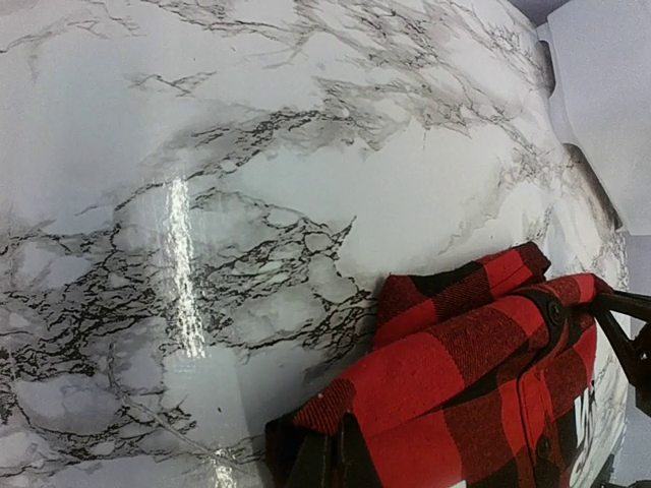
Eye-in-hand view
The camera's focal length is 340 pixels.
**Question:** How far is the surface at (328, 272) from me, looking through this camera? No need to be exact.
**Answer:** 15 centimetres

**Question:** How far from the surface at (557, 25) is the surface at (280, 188)? No need to be exact.
**Answer:** 44 centimetres

**Question:** What is the distance between the surface at (260, 305) and the surface at (312, 188), measured point to point? No need to be exact.
**Answer:** 5 centimetres

**Question:** The surface at (312, 188) closer than the surface at (557, 25)? True or false?
**Answer:** True

**Question:** Let me know the depth of the surface at (489, 147). No need to be exact.
**Answer:** 22 centimetres

**Question:** Checking: how far is the surface at (208, 229) from my camera right now? No need to be exact.
**Answer:** 12 centimetres

**Question:** Not the pixel distance, the real one: how far is the surface at (489, 147) from the surface at (328, 272)? No need to be exact.
**Answer:** 16 centimetres

